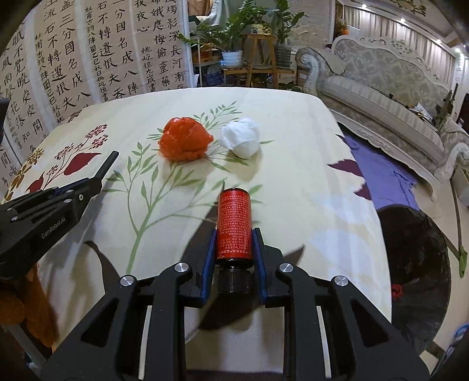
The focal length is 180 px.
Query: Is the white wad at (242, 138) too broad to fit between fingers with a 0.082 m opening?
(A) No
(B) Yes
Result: A
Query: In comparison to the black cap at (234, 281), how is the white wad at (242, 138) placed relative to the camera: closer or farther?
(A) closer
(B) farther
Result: B
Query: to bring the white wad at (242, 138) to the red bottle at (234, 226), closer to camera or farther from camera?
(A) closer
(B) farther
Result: A
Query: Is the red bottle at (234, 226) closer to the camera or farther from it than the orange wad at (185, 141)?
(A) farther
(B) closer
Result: B
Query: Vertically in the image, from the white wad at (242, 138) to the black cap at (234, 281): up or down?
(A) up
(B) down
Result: B
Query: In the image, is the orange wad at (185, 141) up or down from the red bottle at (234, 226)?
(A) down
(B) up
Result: B
